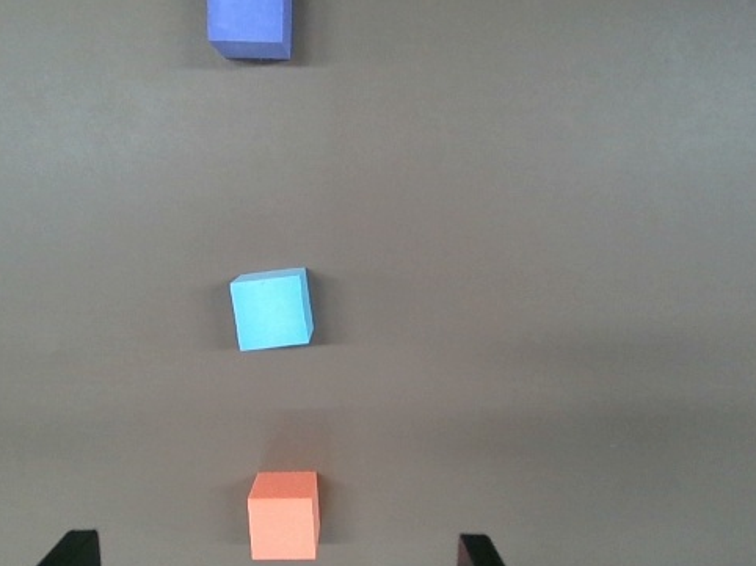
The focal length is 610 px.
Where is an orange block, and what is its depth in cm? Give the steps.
Location: (284, 513)
Edge pixels: (283, 472), (283, 560)
Span in the image = 560 - 472 = 88 px
Physical span ≈ 8.2 cm
Depth = focal length × physical span / span in the image = 610 × 8.2 / 88 = 56.8 cm
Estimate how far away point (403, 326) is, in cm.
57.7
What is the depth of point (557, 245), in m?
0.555
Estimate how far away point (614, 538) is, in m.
0.612
